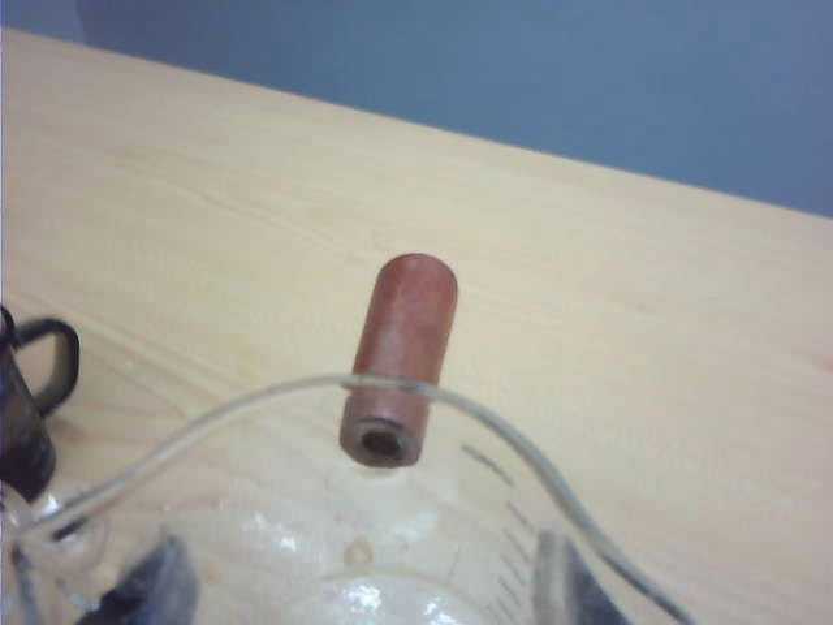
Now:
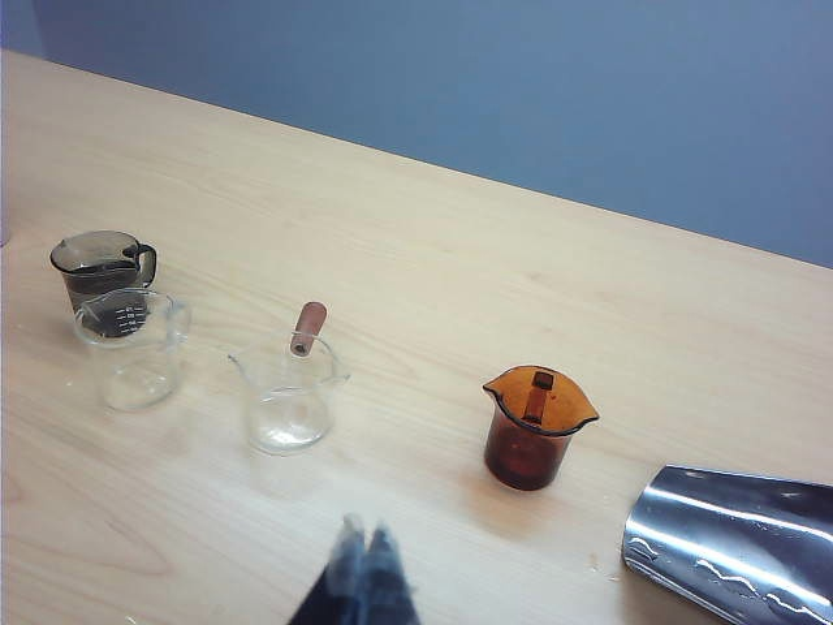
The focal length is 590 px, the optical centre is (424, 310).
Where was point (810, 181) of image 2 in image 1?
out of view
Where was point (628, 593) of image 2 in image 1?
out of view
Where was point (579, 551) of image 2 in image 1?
out of view
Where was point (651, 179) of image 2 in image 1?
out of view
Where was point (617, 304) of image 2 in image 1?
out of view
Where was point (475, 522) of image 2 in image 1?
out of view
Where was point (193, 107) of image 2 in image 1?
[214, 85]
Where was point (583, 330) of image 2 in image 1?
out of view
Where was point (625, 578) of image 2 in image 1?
out of view
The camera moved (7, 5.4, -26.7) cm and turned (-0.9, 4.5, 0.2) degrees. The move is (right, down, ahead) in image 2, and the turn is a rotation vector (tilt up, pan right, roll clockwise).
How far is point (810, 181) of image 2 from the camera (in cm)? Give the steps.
In image 1: out of view, so can't triangulate
Depth by eye ≈ 63.5 cm
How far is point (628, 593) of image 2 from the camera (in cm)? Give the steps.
In image 1: out of view, so can't triangulate
Depth by eye ≈ 34.1 cm
